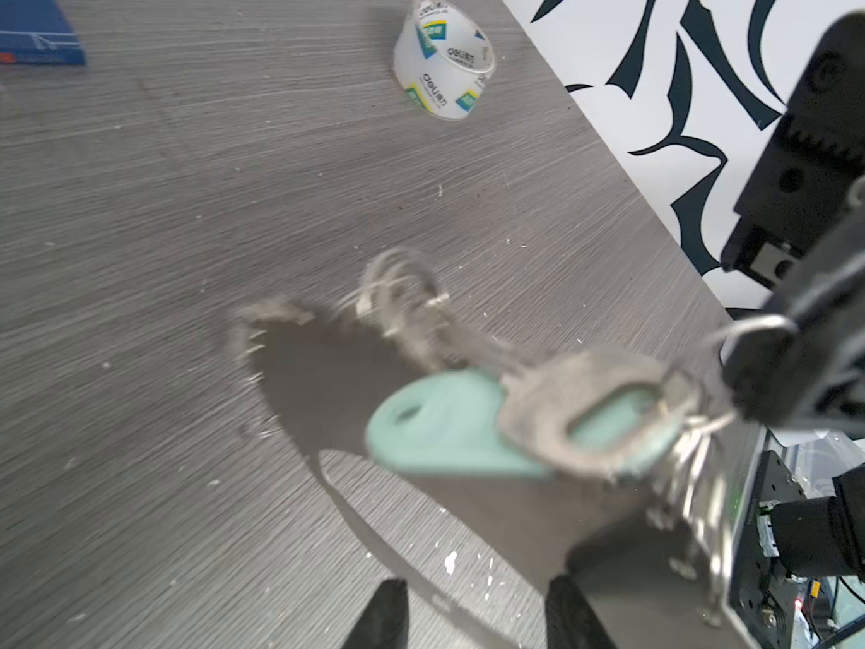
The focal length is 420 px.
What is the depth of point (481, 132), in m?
0.427
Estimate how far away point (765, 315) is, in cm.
5.4
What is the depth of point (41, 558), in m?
0.163
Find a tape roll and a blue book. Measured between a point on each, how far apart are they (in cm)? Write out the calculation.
Tape roll: at (443, 64), depth: about 36.0 cm
Blue book: at (36, 35), depth: about 22.4 cm
Offset across the image: about 21.9 cm
Depth offset = 36.0 - 22.4 = 13.6 cm
Total distance = sqrt(offset across the image^2 + depth offset^2) = sqrt(21.9^2 + 13.6^2) = 25.8 cm
